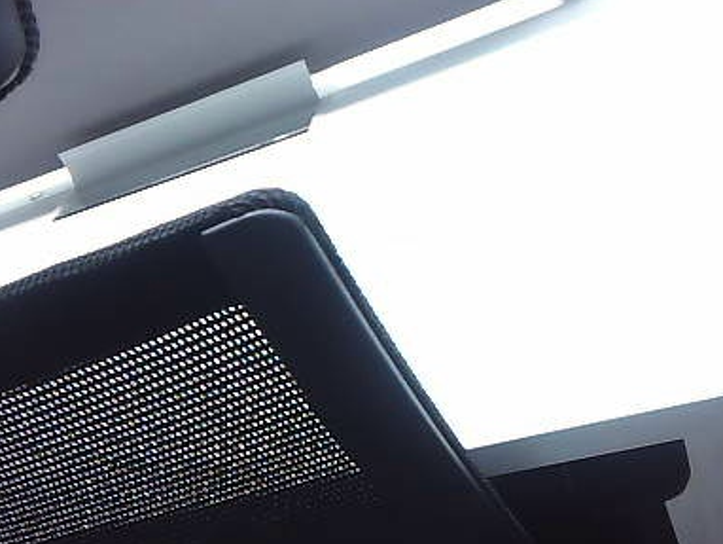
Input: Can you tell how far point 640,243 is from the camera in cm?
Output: 57.4 cm
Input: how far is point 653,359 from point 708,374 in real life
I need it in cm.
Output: 3.3 cm
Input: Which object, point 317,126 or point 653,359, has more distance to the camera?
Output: Point 317,126
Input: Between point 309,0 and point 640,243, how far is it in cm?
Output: 61.8 cm
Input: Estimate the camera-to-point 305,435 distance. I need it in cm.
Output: 35.3 cm
